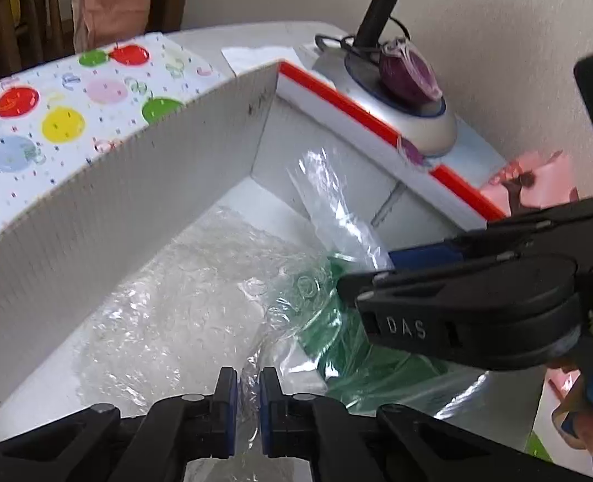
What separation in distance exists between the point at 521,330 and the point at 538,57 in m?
0.494

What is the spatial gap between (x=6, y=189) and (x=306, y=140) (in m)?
0.220

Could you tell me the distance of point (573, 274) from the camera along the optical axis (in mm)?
99

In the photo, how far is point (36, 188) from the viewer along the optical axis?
0.846 ft

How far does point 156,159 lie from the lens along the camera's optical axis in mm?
193

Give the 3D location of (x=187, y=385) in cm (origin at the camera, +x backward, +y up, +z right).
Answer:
(-20.7, -7.7, -5.8)

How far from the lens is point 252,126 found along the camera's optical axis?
265 mm

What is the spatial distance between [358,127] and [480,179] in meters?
0.261

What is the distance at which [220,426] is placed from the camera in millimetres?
93

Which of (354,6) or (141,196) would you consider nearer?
(141,196)

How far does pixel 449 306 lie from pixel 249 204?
0.700ft

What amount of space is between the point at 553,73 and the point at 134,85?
1.608 ft

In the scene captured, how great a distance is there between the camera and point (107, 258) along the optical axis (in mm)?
202

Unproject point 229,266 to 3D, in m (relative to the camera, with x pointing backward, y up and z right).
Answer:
(-0.259, -0.016, -0.042)

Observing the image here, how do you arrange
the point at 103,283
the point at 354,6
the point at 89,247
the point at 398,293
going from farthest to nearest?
the point at 354,6 > the point at 103,283 > the point at 89,247 > the point at 398,293

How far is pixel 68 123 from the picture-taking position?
29.9 centimetres

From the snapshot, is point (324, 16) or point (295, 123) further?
point (324, 16)

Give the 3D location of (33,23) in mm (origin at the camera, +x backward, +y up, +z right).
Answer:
(-1353, 993, -1101)

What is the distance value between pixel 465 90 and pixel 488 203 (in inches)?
15.18

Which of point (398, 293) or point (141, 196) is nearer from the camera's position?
point (398, 293)

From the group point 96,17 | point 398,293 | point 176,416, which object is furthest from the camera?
point 96,17

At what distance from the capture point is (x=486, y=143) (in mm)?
489

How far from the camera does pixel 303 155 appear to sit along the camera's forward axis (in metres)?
0.273
